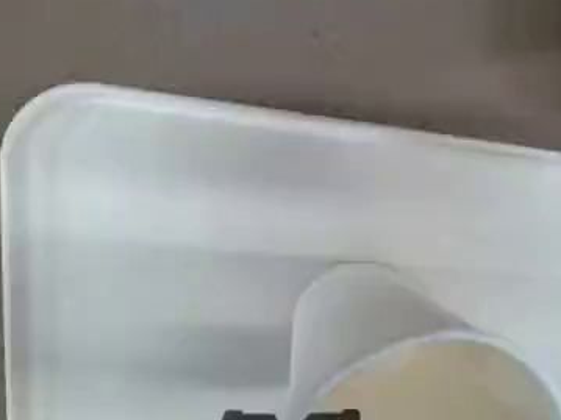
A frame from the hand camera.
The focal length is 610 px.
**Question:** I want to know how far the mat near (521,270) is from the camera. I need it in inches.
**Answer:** Close to 9.5 inches.

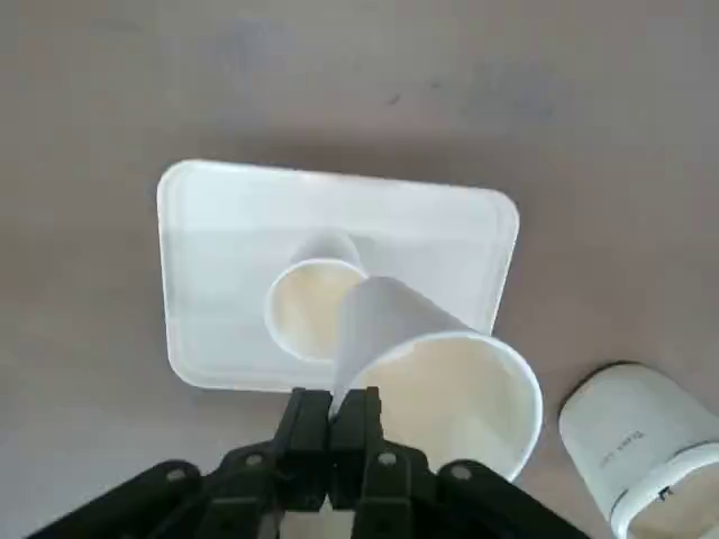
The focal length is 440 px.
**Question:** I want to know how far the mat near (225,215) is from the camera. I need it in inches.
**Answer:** Close to 14.4 inches.

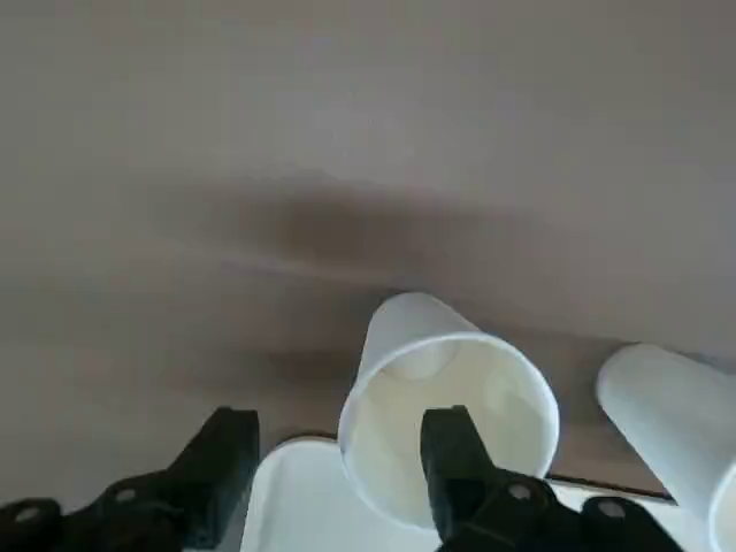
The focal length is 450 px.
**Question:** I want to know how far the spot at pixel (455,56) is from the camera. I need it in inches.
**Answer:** Close to 9.0 inches.

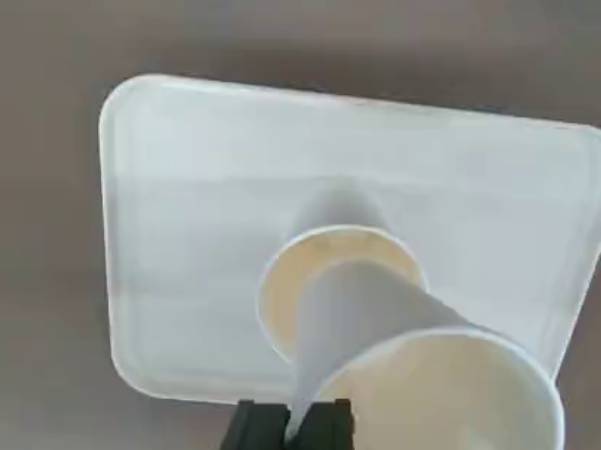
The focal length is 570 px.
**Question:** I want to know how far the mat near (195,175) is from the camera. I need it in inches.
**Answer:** Close to 13.5 inches.

